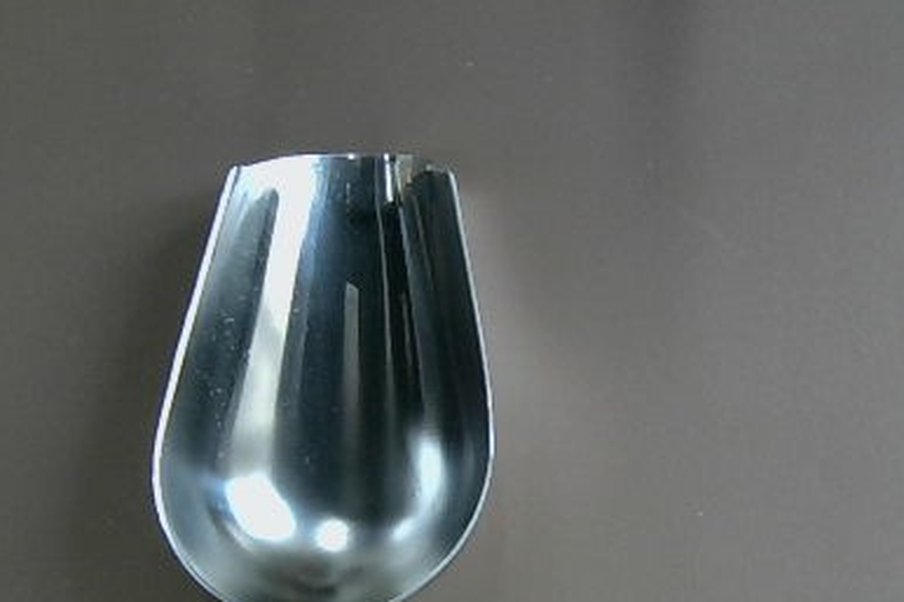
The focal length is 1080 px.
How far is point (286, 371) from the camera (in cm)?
32.2
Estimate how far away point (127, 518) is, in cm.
34.6
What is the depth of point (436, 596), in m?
0.34
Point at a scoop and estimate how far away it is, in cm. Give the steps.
Position in the image: (322, 450)
Endpoints: (162, 522), (424, 584)
Size in the image = sqrt((424 - 162)**2 + (584 - 522)**2) = 269 px
True size ~ 7.4 cm
Depth = focal length * true size / size in the image = 1080 * 7.4 / 269 = 29.7 cm
